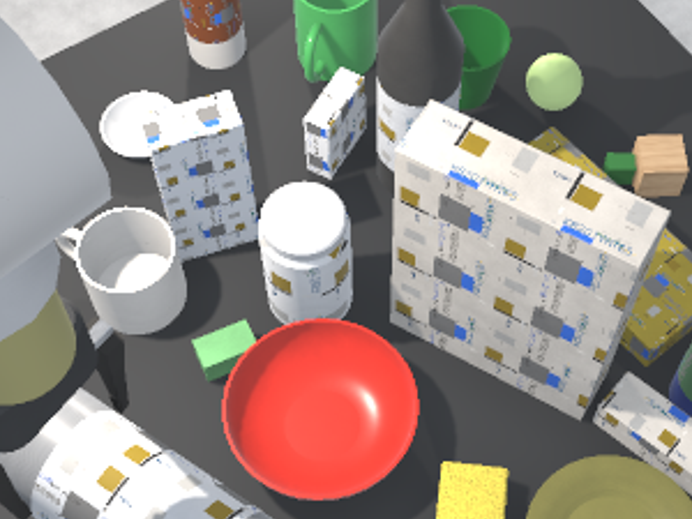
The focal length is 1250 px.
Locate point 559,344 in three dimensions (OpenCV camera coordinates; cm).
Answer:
(17.7, 7.1, 103.0)

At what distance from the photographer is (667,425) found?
107.5 centimetres

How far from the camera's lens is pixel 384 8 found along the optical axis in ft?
4.48

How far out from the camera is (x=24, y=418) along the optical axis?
61.3 cm

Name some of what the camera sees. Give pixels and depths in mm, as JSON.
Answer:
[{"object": "bottle", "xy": [416, 56], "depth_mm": 1068}, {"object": "mug", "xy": [335, 28], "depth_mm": 1245}, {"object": "bowl", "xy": [319, 409], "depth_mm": 1126}]

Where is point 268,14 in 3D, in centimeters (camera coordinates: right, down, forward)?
(-8.3, -26.2, 136.4)

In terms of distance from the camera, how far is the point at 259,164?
4.155 ft

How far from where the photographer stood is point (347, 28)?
124.8 cm

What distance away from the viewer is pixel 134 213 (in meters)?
1.15

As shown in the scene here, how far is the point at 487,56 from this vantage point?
1296mm

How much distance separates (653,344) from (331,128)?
1.184 ft

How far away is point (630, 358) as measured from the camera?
1.15m
